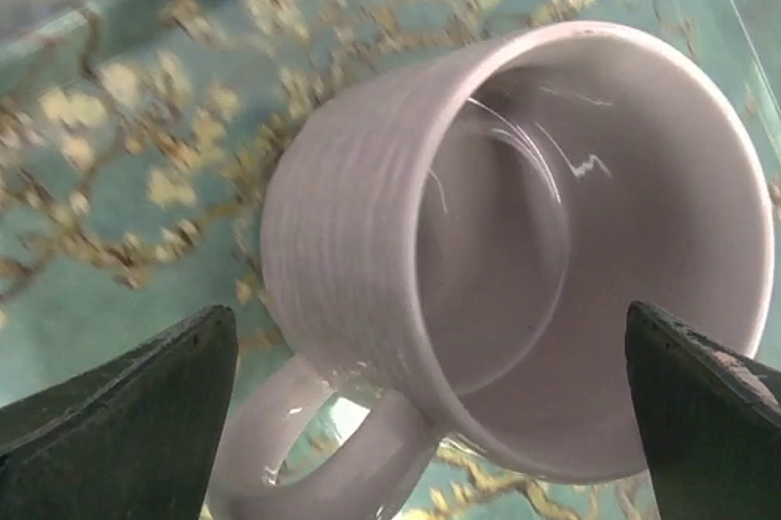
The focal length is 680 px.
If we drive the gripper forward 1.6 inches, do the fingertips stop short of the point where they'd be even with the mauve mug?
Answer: Yes
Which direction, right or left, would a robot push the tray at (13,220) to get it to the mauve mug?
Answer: Right
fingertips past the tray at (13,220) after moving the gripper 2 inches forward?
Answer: Yes
